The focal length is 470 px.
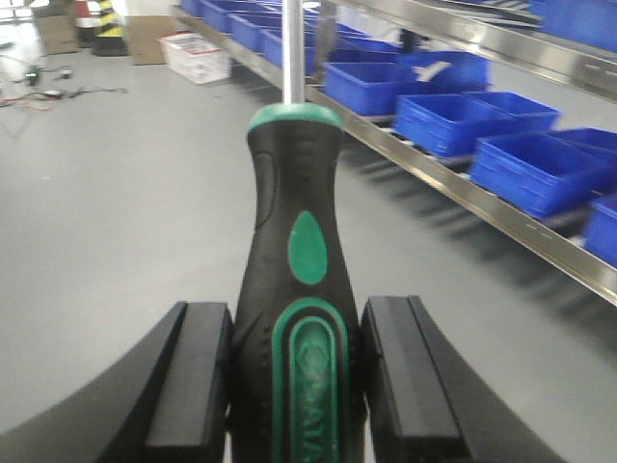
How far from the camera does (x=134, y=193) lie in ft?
7.021

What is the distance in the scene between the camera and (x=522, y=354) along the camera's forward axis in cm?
152.8

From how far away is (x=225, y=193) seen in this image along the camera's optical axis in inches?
86.16

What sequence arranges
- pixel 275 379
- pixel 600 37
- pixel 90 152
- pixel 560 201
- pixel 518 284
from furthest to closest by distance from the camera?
pixel 90 152 > pixel 518 284 > pixel 560 201 > pixel 600 37 > pixel 275 379

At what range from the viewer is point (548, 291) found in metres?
1.769

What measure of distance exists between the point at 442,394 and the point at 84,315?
65.22 inches

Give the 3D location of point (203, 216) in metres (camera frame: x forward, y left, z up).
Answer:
(2.026, 0.399, -0.025)

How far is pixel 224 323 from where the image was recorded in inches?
4.13

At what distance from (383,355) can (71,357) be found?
5.060ft

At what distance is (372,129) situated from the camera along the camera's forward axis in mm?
2057

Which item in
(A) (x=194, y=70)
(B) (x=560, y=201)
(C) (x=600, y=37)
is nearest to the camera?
(C) (x=600, y=37)

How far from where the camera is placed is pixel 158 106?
294.2 centimetres

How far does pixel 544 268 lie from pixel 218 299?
125.8 centimetres

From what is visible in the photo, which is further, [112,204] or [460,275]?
[112,204]

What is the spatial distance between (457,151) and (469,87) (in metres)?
0.675

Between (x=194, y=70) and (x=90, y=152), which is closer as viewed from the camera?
(x=90, y=152)

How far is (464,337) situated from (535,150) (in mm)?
816

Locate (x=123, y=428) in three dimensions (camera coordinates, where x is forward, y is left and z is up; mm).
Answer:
(69, 25, -31)

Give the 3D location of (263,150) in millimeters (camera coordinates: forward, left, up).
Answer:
(127, 9, 16)

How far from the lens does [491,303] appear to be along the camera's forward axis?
170.6cm

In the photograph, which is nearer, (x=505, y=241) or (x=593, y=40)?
(x=593, y=40)

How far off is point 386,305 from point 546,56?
146.2 centimetres

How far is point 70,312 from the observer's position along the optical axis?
5.110 ft
